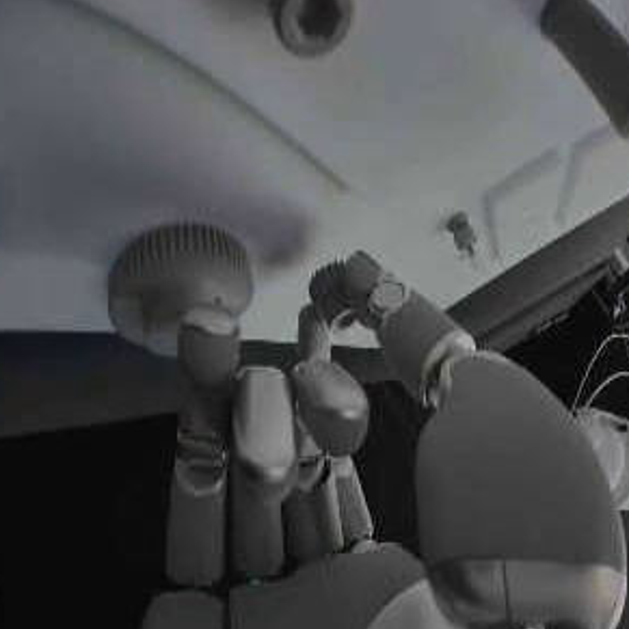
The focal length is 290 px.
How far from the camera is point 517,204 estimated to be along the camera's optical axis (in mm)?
150

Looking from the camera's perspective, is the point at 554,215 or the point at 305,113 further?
the point at 554,215

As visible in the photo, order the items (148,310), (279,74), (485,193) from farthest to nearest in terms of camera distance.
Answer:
(485,193), (148,310), (279,74)

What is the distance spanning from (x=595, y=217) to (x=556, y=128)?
0.231 metres

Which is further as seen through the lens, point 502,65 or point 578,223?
point 578,223

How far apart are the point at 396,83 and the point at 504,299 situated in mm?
444

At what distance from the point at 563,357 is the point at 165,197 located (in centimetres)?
286.9

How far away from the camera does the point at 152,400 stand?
221 mm

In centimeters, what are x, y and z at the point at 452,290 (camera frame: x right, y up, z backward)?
(13.9, 2.3, -27.6)

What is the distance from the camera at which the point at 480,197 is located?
147mm

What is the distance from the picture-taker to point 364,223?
141 millimetres

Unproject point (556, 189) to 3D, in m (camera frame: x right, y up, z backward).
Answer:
(0.156, 0.077, -0.148)

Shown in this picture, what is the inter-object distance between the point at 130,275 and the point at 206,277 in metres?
0.028

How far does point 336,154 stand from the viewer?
92mm

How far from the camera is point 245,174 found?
9.5 centimetres

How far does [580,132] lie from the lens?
10.6cm

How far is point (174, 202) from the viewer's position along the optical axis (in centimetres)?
9.2

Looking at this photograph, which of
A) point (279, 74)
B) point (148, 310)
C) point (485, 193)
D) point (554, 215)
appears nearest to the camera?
point (279, 74)

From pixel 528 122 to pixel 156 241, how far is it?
0.498 ft

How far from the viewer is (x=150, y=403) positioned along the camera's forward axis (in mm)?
222

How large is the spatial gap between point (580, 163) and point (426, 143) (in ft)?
0.429

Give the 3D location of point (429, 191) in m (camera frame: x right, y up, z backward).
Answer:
(0.053, 0.049, -0.131)

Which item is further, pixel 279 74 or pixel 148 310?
pixel 148 310
